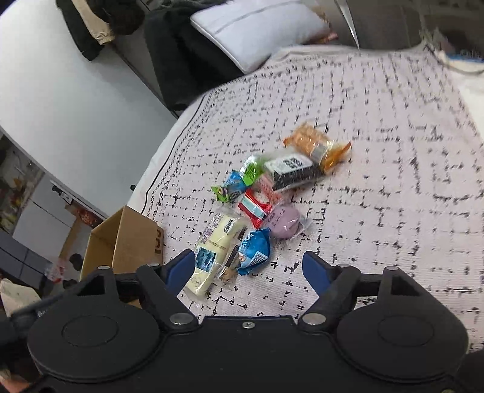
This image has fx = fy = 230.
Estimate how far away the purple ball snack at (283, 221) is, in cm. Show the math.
Actual span ≈ 3.9 cm
Edges: (271, 234), (296, 209)
Span in pixels = sqrt((296 - 271)^2 + (234 - 209)^2) = 35 px
Depth = focal length * actual span / span in pixels = 230 * 3.9 / 35 = 25.6 cm
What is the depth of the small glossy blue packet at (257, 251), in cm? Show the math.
Actual span ≈ 3.4 cm
Edges: (238, 250), (269, 253)
Span in pixels = sqrt((269 - 238)^2 + (253 - 250)^2) = 31 px
Depth = focal length * actual span / span in pixels = 230 * 3.4 / 31 = 25.2 cm
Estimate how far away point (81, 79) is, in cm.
99.1
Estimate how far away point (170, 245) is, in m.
0.361
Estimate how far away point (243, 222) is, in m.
0.292
